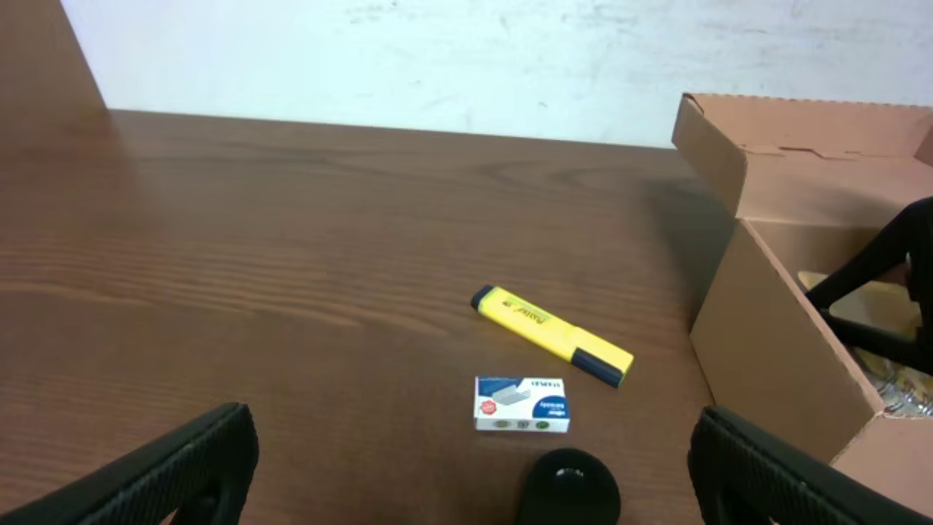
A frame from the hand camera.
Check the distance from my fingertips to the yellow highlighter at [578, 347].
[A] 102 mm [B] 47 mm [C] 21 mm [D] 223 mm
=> D
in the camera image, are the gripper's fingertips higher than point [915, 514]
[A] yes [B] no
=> A
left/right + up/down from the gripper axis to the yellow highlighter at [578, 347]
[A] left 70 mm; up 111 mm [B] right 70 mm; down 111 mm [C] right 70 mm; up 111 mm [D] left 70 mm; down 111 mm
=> B
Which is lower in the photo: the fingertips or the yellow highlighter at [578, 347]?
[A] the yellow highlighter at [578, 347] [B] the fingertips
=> B
